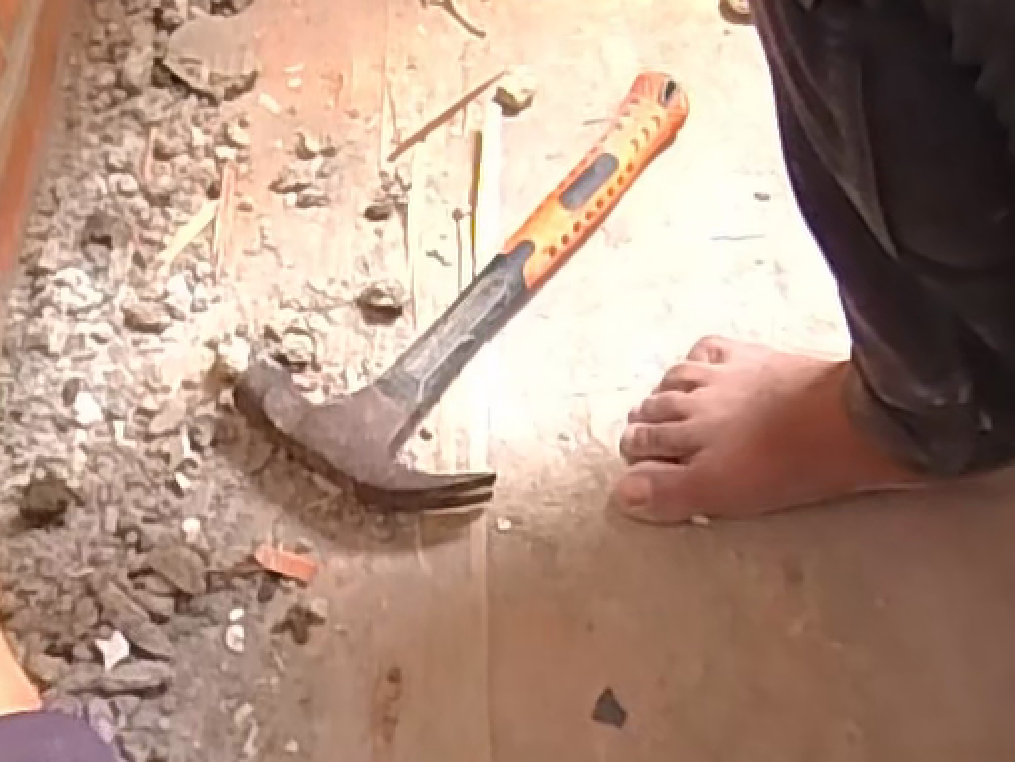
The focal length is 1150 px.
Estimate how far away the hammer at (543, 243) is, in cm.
62.2
